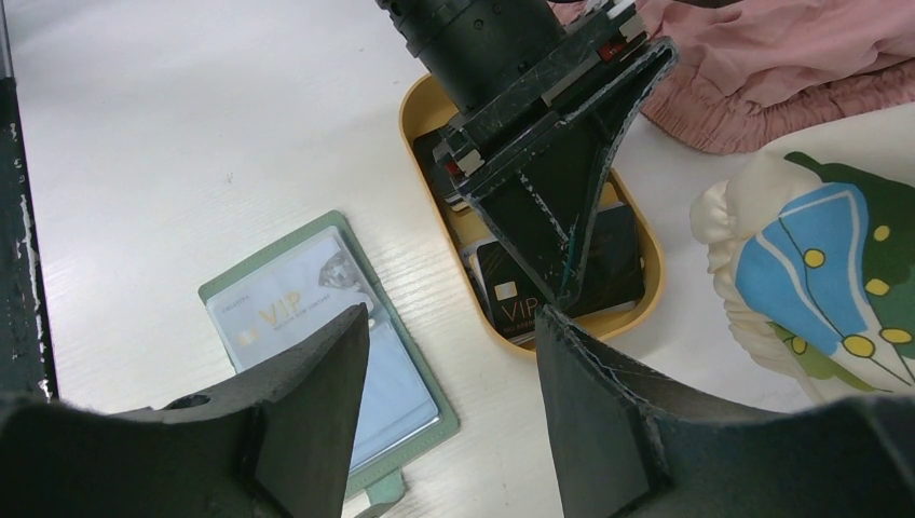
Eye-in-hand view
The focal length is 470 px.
quick check: the open card holder @ (291,302) left or right of the tool tip
Answer in a sentence.
Relative to the end effector, the open card holder @ (291,302) falls on the left.
quick check: the tray @ (514,343) left or right of the tool tip
Answer in a sentence.
Relative to the end effector, the tray @ (514,343) falls on the right.
What is the depth gap between the gripper fingertips and the open card holder @ (291,302), along the approach direction only? Answer in a sentence.
The approach-axis offset between the TCP and the open card holder @ (291,302) is 78 millimetres.
The tray @ (514,343): how far in front of the fingers, along the direction the hand points? Answer in a sentence.
Along where the gripper points, the separation between its tips and the tray @ (514,343) is 44 millimetres.
